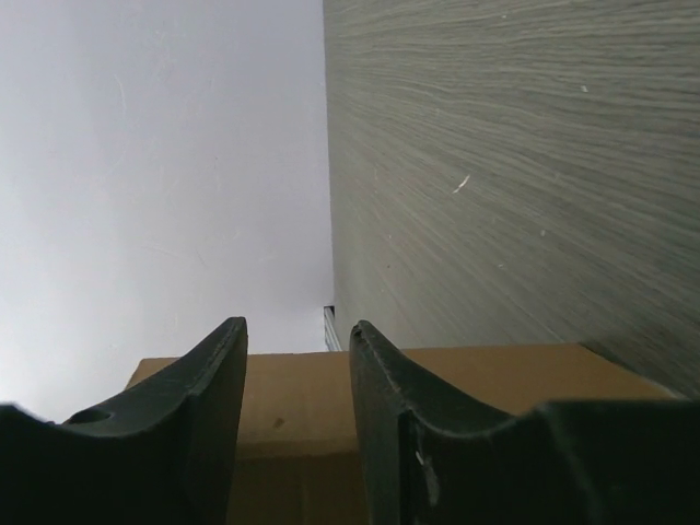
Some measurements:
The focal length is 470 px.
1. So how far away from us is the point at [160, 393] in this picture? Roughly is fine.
Approximately 0.08 m
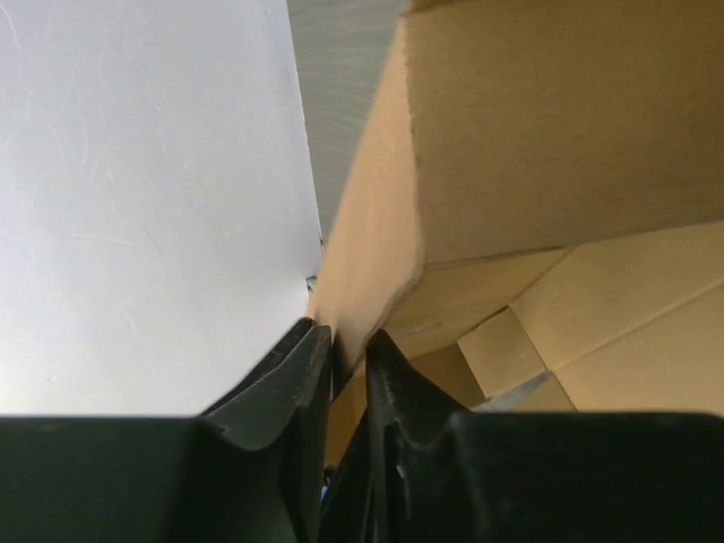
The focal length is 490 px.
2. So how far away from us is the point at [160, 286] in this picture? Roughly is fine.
Approximately 0.71 m
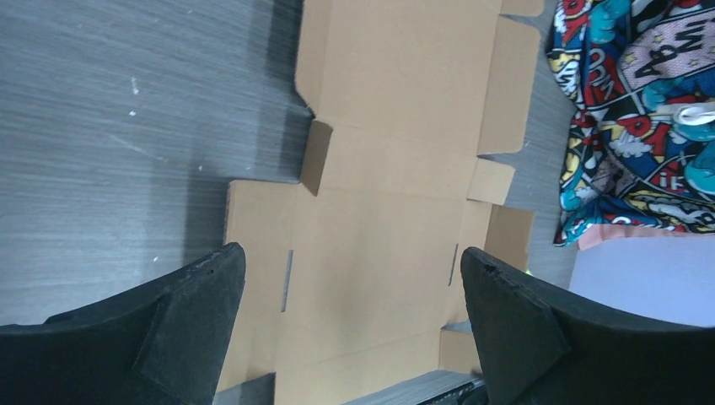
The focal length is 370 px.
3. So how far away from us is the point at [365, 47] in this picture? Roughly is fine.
Approximately 0.34 m
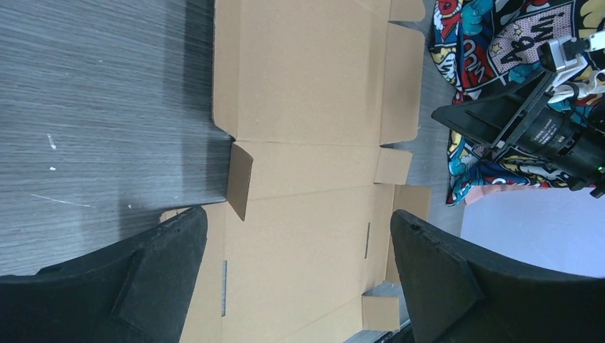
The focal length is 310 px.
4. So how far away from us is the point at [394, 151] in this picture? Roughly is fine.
Approximately 0.47 m
